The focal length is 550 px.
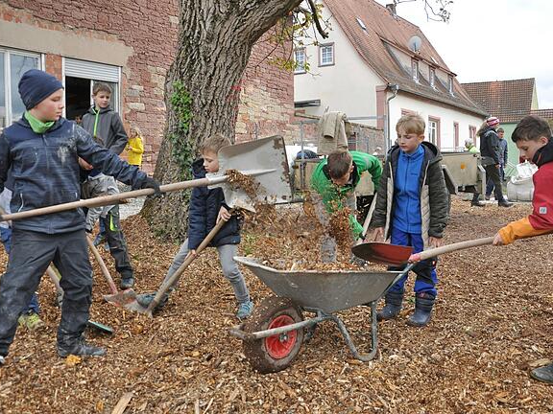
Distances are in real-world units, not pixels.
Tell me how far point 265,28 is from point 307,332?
3599mm

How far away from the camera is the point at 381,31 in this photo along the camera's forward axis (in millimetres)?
27396

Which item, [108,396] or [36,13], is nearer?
[108,396]

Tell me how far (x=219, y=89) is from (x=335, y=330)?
126 inches

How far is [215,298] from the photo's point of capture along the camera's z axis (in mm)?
4514

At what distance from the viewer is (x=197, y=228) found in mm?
4020

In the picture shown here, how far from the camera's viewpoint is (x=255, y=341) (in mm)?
2922

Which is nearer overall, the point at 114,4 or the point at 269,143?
the point at 269,143

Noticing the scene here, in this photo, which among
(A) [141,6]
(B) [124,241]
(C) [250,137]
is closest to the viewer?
(B) [124,241]

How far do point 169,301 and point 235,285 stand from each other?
2.25 feet

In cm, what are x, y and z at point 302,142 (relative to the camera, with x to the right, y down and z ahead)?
(59, -147, 1252)

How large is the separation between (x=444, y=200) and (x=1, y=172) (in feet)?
9.37

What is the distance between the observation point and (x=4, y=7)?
850 cm

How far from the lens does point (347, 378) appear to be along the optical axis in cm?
303

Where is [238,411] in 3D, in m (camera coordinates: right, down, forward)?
(-0.19, 1.02, 2.73)

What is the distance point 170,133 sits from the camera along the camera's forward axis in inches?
242

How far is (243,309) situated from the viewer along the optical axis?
4036 mm

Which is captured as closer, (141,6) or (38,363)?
(38,363)

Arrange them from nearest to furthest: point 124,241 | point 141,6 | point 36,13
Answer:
point 124,241, point 36,13, point 141,6

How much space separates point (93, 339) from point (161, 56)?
8.50m

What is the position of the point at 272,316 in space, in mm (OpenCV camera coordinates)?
(-25, 603, 3017)

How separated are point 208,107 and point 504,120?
35.0m

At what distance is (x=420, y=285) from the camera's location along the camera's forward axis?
13.2 ft
